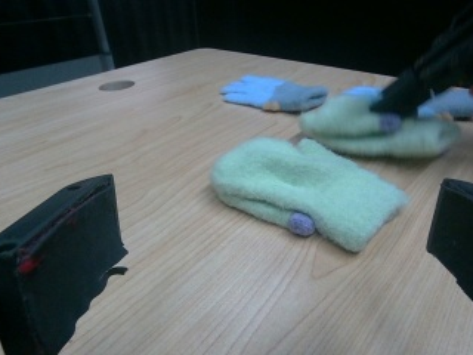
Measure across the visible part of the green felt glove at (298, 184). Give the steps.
Actual size ≈ 11.2 cm
Endpoints: (221, 157), (393, 217)
Size in pixels = √((393 − 221)² + (217 − 157)²) = 182 px
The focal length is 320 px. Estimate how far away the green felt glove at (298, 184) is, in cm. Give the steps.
Distance = focal length × actual size / size in pixels = 320 × 11.2 / 182 = 19.7 cm
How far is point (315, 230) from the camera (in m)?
0.191
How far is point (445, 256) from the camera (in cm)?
8.6
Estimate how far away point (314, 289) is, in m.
0.157
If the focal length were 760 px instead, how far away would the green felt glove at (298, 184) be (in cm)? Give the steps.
Distance = focal length × actual size / size in pixels = 760 × 11.2 / 182 = 46.8 cm
